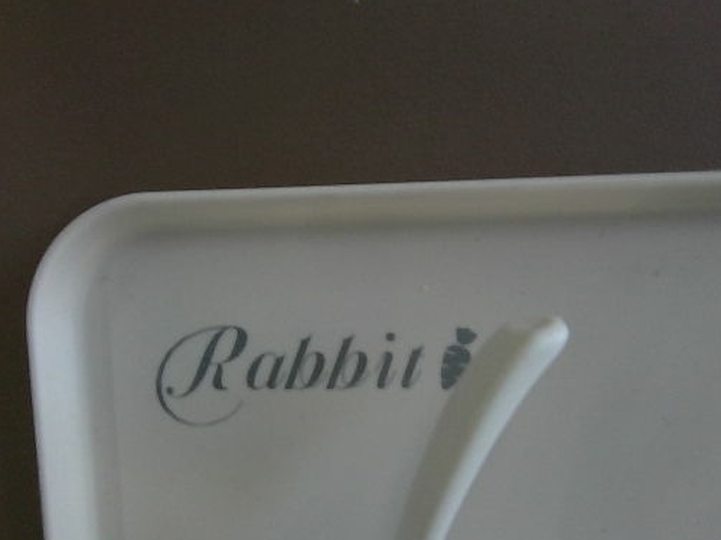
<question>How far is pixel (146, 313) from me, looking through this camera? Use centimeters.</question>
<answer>18.3 cm</answer>
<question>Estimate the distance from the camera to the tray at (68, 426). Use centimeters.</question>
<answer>17.9 cm</answer>
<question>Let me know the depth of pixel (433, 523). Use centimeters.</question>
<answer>17.9 cm</answer>
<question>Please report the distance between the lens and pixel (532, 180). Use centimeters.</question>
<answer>17.1 cm</answer>
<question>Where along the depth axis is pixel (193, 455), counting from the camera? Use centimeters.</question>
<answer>18.4 cm</answer>
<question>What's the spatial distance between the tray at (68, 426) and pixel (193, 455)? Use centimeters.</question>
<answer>3.5 cm</answer>
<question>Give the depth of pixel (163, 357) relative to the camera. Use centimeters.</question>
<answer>18.3 cm</answer>
